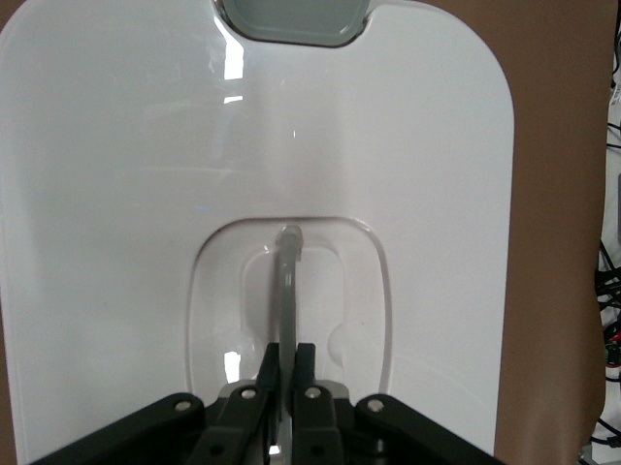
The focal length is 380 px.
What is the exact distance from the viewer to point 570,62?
464 millimetres

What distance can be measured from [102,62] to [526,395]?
23.88 inches

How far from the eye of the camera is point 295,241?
0.523ft

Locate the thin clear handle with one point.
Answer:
(287,291)

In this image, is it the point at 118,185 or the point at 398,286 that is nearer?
the point at 118,185

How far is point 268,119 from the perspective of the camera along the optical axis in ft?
0.51

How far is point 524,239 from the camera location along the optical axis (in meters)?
0.49

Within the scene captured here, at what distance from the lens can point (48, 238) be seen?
149 mm

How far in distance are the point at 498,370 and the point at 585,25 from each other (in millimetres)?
491

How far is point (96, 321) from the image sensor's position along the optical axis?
15.9 centimetres

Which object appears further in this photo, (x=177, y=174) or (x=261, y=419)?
(x=177, y=174)

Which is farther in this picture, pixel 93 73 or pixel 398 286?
pixel 398 286

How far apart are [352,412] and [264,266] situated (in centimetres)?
7.3

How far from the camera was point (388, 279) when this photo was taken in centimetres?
17.4

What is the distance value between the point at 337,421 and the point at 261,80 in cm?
12.8

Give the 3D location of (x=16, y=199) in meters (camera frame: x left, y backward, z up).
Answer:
(0.113, -0.142, 0.014)

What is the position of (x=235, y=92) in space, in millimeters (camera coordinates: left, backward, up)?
(32, -151, 58)

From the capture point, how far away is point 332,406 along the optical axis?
0.368 ft
